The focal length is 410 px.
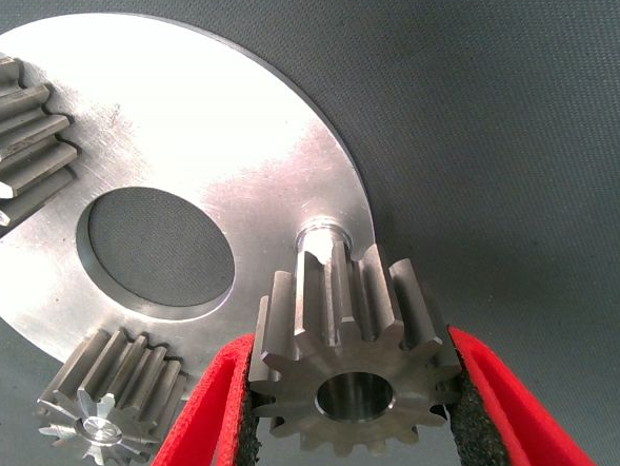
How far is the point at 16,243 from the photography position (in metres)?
0.12

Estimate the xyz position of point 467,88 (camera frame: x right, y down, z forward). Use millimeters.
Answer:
(40, -36, 102)

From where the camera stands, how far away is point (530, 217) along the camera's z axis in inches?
4.67

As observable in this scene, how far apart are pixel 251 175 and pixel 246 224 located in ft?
0.05

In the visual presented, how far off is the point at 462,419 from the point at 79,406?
111 mm

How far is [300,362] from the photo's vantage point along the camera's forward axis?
0.07 metres

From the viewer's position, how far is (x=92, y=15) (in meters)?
0.09

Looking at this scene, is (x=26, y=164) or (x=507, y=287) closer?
(x=26, y=164)

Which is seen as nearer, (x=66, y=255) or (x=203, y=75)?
(x=203, y=75)

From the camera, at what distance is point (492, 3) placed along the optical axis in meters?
0.09

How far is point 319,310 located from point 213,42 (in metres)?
0.07

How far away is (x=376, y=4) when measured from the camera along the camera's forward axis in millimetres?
95

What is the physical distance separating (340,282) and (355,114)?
50 mm

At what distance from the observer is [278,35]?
9.9 cm

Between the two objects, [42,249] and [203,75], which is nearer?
[203,75]

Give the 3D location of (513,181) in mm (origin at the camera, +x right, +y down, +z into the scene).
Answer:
(57, -14, 114)

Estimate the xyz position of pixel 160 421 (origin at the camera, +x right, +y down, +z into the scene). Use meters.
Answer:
(-0.049, 0.062, 0.130)

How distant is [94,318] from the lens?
13.8 cm

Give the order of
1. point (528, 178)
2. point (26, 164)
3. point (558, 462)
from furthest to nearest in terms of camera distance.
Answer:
1. point (528, 178)
2. point (26, 164)
3. point (558, 462)

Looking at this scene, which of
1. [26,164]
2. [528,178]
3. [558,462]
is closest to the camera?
[558,462]

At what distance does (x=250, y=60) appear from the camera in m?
0.10

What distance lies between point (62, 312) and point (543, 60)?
0.16 meters

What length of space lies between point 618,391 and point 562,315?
0.05 meters
